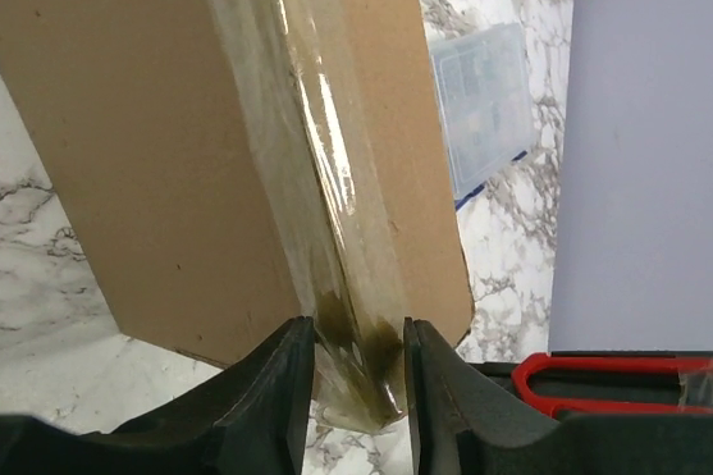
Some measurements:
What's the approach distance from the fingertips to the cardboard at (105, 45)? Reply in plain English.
For the fingertips to be even with the cardboard at (105, 45), the arm must advance 7.7 centimetres.
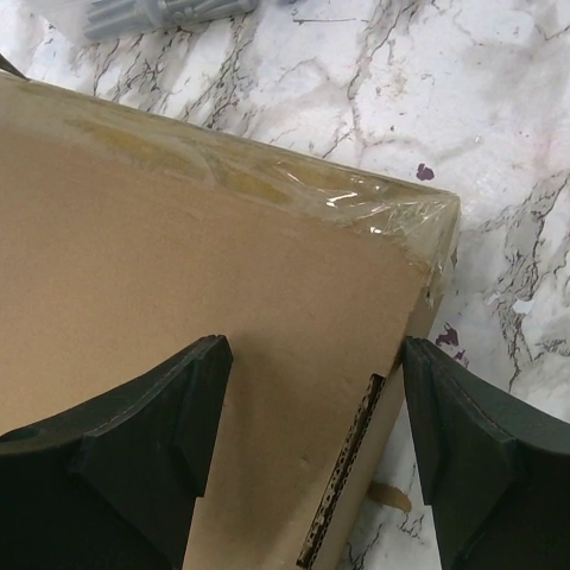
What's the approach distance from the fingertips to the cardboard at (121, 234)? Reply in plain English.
For the fingertips to be even with the cardboard at (121, 234), the arm must advance 4.7 centimetres.
